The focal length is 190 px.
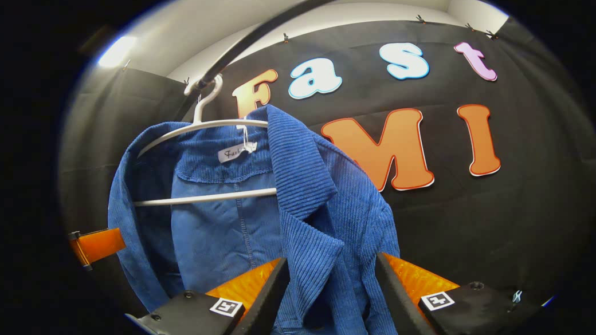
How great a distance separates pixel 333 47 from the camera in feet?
2.43

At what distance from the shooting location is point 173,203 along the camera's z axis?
19.8cm

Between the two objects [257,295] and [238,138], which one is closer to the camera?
[257,295]

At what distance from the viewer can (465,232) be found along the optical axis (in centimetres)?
42.4

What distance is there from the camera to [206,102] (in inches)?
8.52

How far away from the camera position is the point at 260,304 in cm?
7.0

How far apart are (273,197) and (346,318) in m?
0.19

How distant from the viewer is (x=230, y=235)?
0.21m

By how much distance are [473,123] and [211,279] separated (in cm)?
91.4

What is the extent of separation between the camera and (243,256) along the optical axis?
0.682ft

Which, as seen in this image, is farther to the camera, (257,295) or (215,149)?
(215,149)

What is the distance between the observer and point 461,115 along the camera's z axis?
471mm

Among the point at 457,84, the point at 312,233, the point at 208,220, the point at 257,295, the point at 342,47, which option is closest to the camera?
the point at 257,295

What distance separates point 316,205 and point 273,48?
3.803 ft

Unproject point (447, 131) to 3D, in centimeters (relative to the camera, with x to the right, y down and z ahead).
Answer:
(53.5, -16.6, 49.8)

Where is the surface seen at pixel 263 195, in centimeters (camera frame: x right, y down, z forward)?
(-4.0, 3.5, 20.4)

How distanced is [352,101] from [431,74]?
1.317 feet

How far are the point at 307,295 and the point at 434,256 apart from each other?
0.65 metres

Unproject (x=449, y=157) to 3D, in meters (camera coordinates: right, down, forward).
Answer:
(0.526, -0.051, 0.489)

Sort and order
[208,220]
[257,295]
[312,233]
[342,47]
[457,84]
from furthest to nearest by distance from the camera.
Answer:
[342,47]
[457,84]
[208,220]
[312,233]
[257,295]

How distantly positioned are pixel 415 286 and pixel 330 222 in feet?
0.35

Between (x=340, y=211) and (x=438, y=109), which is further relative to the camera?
(x=438, y=109)

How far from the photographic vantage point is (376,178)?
0.59m
